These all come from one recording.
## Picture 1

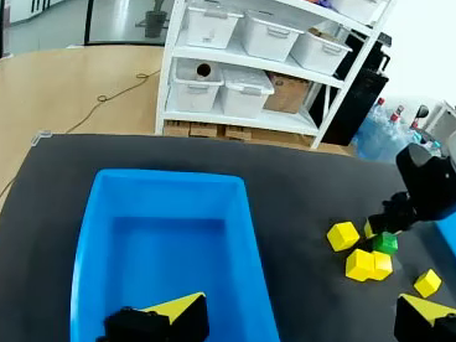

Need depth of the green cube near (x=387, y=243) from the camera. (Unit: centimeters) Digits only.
31
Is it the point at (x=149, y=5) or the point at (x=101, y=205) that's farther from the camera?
point at (x=149, y=5)
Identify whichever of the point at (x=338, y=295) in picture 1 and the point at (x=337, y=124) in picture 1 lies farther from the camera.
point at (x=337, y=124) in picture 1
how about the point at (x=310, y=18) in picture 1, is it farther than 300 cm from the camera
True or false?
false
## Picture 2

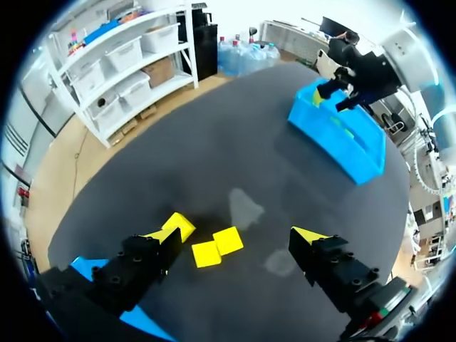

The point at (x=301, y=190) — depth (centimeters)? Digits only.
24
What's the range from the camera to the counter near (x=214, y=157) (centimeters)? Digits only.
25
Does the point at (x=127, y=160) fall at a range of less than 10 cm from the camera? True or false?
false
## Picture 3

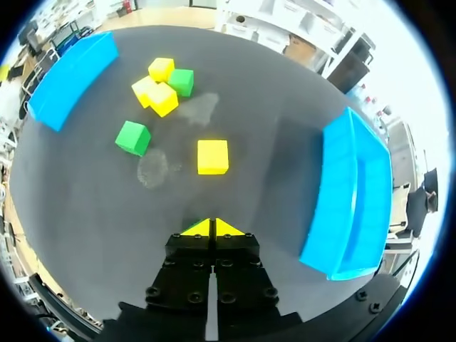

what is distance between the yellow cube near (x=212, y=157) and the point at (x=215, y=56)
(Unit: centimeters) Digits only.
21
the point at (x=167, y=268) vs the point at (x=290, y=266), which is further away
point at (x=290, y=266)
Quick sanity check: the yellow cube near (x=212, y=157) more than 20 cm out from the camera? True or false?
false
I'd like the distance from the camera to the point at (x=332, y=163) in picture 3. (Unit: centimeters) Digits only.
17
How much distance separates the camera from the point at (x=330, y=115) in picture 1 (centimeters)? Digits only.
168
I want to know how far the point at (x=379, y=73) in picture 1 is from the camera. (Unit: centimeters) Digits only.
151
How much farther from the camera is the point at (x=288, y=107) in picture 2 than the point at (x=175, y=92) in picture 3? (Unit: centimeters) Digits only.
16
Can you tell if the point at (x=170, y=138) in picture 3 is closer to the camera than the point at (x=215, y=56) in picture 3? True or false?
true
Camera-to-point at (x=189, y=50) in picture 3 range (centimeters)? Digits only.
23
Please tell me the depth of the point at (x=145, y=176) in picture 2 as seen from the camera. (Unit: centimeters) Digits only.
23
